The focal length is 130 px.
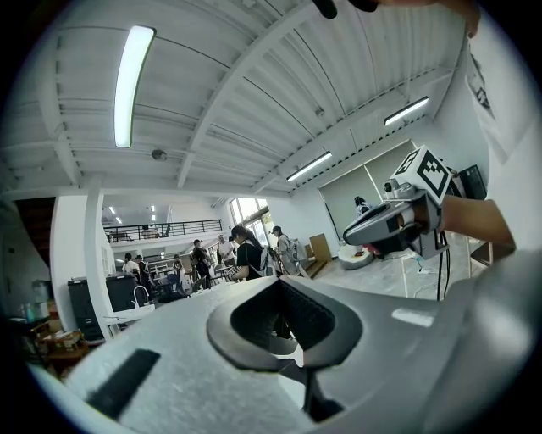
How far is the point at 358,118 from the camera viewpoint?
1.742 meters

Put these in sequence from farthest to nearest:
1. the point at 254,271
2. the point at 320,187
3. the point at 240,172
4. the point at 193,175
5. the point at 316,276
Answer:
the point at 320,187
the point at 316,276
the point at 240,172
the point at 193,175
the point at 254,271

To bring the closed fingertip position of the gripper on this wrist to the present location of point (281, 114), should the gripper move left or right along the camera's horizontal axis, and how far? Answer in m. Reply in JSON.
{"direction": "right", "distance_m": 0.090}

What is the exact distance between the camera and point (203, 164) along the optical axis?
2080 millimetres

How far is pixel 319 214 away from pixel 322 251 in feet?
4.417

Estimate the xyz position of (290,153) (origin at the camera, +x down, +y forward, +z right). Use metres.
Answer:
(-1.358, 2.620, 0.348)

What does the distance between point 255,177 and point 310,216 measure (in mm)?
2562

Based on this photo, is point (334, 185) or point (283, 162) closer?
point (283, 162)

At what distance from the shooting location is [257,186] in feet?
11.159

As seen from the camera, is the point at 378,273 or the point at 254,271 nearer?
the point at 254,271

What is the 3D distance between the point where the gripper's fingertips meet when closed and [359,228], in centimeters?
12.6

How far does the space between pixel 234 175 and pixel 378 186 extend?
4240mm

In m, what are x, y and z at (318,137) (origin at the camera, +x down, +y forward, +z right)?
(-1.551, 2.261, 0.878)

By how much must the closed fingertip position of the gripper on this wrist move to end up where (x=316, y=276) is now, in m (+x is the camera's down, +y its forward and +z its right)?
(1.625, 3.085, 1.116)

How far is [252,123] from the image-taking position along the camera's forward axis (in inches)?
63.96

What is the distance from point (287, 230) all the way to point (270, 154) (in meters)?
3.364

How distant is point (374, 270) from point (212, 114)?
3.688 meters

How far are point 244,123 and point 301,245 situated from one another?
4.397 meters

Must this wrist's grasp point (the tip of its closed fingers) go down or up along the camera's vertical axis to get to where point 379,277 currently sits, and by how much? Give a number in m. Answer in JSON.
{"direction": "down", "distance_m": 1.066}

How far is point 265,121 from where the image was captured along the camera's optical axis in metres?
1.663

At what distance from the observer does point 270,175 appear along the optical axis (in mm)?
3108

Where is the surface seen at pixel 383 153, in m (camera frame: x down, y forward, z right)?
(-1.922, 3.067, 3.389)

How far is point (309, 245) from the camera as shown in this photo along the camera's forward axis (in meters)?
4.686

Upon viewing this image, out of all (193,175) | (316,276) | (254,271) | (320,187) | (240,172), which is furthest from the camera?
(320,187)

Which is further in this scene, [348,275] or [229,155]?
[348,275]

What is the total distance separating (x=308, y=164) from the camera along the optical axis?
8.716 ft

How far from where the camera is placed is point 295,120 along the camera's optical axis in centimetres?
178.6
